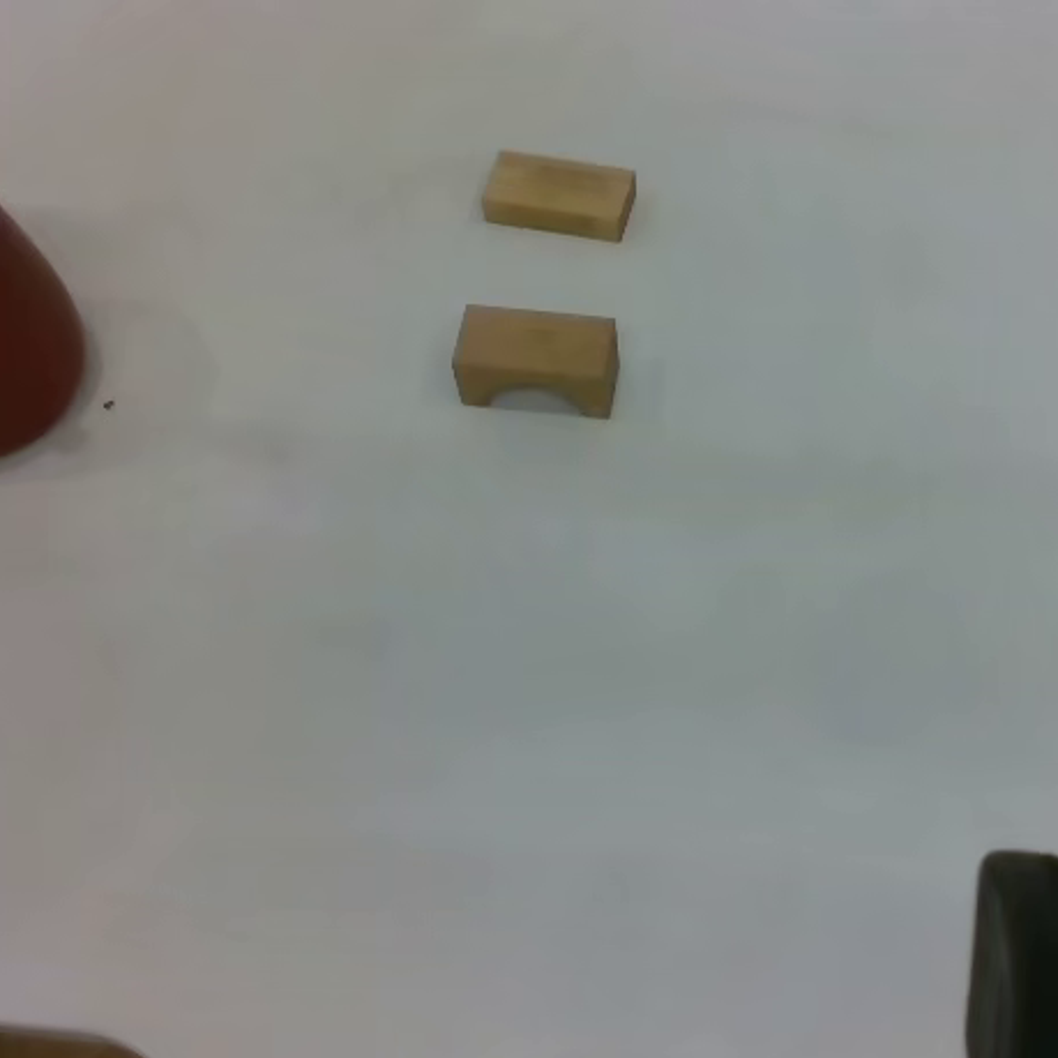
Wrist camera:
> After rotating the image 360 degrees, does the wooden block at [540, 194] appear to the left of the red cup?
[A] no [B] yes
A
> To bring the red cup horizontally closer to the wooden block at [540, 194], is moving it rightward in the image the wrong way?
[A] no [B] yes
A
